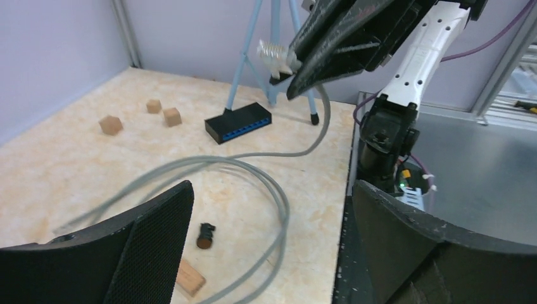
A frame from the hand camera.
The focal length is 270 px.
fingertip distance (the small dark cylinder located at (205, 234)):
294 mm
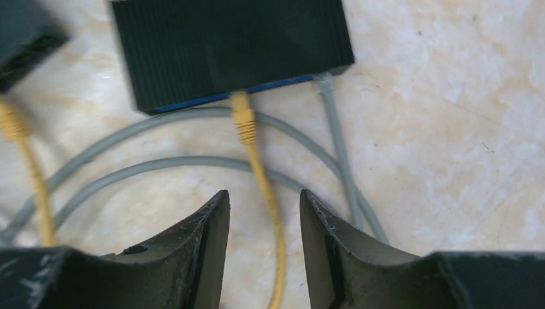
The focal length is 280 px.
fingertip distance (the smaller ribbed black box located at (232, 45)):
92 mm
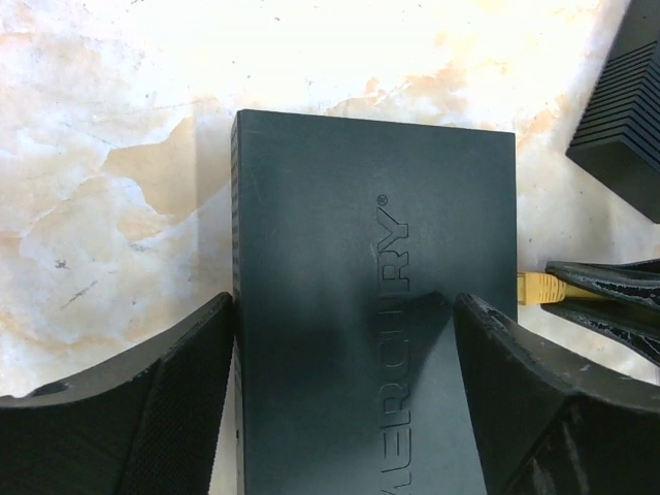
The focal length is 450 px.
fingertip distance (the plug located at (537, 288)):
78 mm
